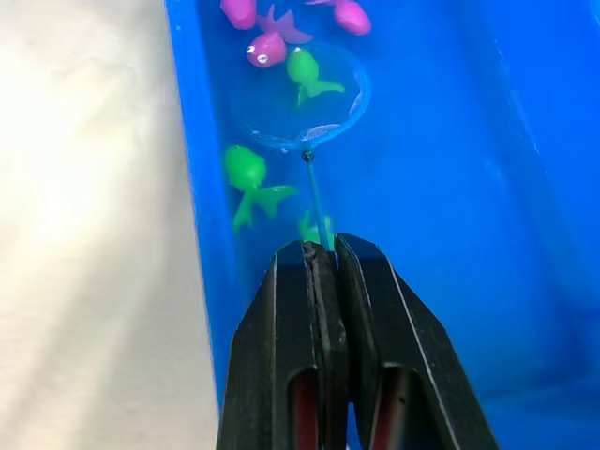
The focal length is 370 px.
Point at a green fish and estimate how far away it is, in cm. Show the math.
Pixel: (308, 71)
Endpoints: (305, 49), (319, 94)
Apparent size = sqrt((319 - 305)^2 + (94 - 49)^2) = 47 px
Actual size ≈ 2.3 cm
Distance = focal length * actual size / apparent size = 370 * 2.3 / 47 = 18.1 cm
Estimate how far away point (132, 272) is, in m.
0.186
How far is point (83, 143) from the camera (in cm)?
20.3
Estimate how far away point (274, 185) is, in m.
0.170
